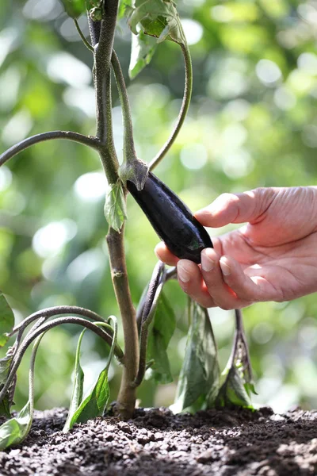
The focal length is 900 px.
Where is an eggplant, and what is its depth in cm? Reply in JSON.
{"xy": [171, 219], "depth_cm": 77.0}
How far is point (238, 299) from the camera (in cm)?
82.8
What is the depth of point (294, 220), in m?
0.897
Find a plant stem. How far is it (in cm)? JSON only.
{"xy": [126, 322], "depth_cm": 79.6}
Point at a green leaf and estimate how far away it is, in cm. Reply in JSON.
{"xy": [198, 364], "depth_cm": 87.2}
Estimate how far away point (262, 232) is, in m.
0.919
